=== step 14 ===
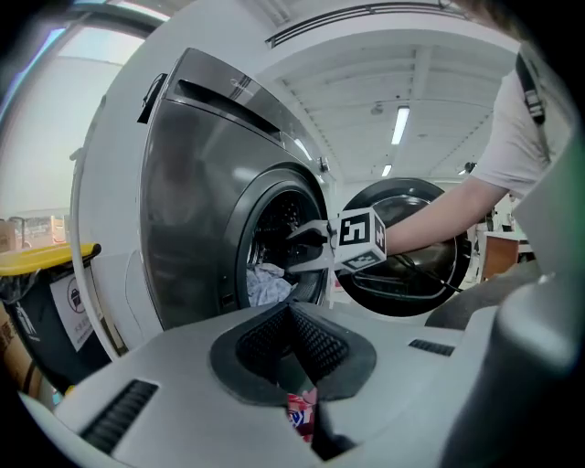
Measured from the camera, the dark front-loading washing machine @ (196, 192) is 4.9 inches away.
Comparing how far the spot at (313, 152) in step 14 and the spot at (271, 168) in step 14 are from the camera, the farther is the spot at (313, 152) in step 14.
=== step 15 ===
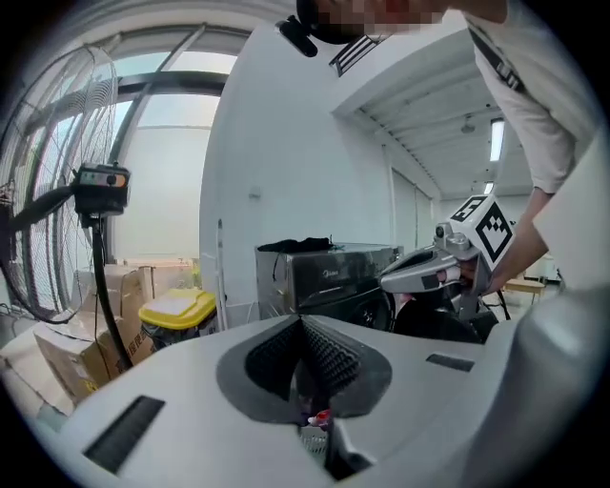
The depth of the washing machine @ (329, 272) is 14.7 inches.
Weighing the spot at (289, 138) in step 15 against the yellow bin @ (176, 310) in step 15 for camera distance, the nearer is the yellow bin @ (176, 310) in step 15.
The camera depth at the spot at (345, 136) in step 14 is 106.1 inches.
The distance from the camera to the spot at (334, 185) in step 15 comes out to 51.9 inches.
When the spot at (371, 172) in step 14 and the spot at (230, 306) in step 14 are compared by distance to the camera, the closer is the spot at (230, 306) in step 14.
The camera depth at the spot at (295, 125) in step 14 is 11.1 inches.
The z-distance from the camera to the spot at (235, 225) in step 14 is 6.8 inches.
